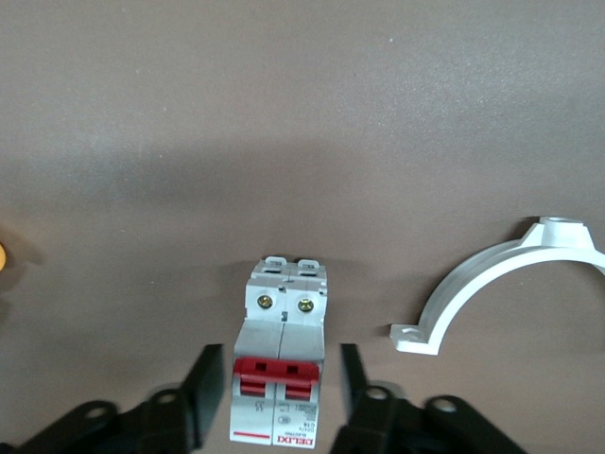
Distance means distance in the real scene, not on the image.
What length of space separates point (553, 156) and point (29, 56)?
0.867 ft

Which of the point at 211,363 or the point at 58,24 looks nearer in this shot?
the point at 211,363

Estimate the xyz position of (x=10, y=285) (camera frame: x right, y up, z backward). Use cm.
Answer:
(-17.0, -3.3, -20.9)

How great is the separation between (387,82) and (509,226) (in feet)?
0.320

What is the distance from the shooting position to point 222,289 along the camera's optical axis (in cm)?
20.5

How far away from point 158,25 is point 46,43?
5.7cm

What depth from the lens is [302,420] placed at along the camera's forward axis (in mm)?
147

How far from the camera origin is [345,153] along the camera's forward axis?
18.4 cm

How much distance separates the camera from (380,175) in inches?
7.34

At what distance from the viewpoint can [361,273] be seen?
199 mm

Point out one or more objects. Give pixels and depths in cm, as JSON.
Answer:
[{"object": "circuit breaker", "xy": [281, 369], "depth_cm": 13.8}]

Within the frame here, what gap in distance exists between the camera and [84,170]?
0.191 metres

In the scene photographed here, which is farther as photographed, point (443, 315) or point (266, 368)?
point (443, 315)

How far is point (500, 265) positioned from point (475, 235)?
22 millimetres

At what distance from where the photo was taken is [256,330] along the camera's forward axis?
0.155 meters

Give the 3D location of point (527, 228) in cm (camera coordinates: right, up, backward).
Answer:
(11.7, 0.0, -19.0)

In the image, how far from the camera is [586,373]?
20.8cm

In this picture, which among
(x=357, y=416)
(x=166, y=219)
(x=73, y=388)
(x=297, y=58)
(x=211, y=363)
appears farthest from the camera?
(x=73, y=388)
